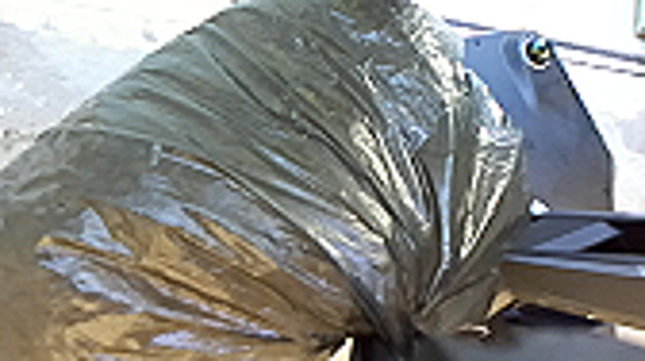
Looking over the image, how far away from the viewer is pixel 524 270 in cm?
22.6

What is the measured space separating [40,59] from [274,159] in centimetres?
80.1

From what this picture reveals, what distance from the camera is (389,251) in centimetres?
11.6

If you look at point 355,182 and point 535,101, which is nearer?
point 355,182

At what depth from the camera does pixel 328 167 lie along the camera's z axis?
0.127 meters

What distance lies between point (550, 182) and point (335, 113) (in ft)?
1.652

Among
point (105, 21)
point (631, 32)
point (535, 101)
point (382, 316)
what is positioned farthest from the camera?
point (631, 32)

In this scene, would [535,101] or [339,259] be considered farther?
[535,101]

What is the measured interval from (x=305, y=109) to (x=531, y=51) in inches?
22.65

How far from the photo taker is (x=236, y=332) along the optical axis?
11.5 centimetres

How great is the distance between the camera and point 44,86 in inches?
26.44

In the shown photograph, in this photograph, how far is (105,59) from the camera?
27.65 inches

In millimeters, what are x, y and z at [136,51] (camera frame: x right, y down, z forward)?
(-381, -264, 712)

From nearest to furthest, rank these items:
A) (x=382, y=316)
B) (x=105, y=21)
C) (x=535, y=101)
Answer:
(x=382, y=316) < (x=535, y=101) < (x=105, y=21)

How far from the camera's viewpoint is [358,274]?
0.113 metres

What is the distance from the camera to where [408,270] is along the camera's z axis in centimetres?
11.9

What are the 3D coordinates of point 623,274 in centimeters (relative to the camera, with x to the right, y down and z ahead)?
(16.1, 5.0, 18.6)

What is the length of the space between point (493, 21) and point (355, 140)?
3.187ft

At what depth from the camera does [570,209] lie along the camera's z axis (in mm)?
510

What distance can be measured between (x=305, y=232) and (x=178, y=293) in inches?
1.87

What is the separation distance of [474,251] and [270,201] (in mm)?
83

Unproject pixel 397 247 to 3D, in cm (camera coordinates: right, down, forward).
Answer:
(2.5, 2.3, 11.8)

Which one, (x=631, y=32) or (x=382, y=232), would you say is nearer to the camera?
(x=382, y=232)
